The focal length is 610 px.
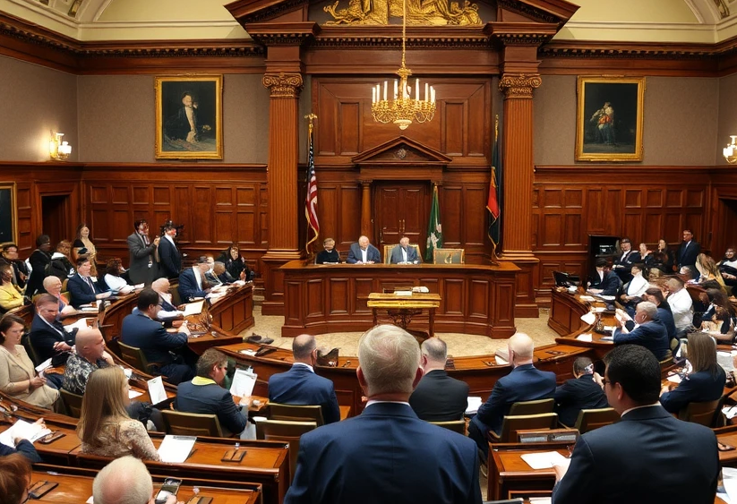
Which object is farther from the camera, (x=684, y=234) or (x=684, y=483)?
(x=684, y=234)

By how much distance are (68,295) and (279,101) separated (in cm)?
556

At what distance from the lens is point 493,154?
40.0ft

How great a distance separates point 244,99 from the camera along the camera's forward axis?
13367 millimetres

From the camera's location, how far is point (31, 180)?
12.1m

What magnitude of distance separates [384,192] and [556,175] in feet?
12.5

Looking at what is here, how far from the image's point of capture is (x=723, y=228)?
515 inches

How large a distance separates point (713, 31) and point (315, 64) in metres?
8.60

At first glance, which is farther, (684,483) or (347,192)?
(347,192)

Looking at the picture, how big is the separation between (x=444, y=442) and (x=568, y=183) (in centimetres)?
1213

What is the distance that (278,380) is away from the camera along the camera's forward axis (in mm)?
4586

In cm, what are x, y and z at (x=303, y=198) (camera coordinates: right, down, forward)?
(-139, -116, 1311)

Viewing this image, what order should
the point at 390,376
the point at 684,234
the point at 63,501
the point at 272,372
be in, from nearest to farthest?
the point at 390,376, the point at 63,501, the point at 272,372, the point at 684,234

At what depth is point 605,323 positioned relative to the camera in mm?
7999

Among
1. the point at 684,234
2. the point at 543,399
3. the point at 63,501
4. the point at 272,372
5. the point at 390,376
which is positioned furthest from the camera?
the point at 684,234

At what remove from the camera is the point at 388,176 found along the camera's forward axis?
1273 centimetres

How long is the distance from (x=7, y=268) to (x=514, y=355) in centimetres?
687

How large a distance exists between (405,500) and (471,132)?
11536 millimetres

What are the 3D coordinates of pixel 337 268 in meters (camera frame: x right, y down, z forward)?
(-0.52, 0.27, 10.45)

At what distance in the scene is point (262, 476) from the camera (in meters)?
3.53

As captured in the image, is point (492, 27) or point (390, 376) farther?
point (492, 27)

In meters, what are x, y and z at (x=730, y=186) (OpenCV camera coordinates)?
(7.66, -1.39, 12.59)

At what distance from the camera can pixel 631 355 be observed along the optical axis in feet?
7.44
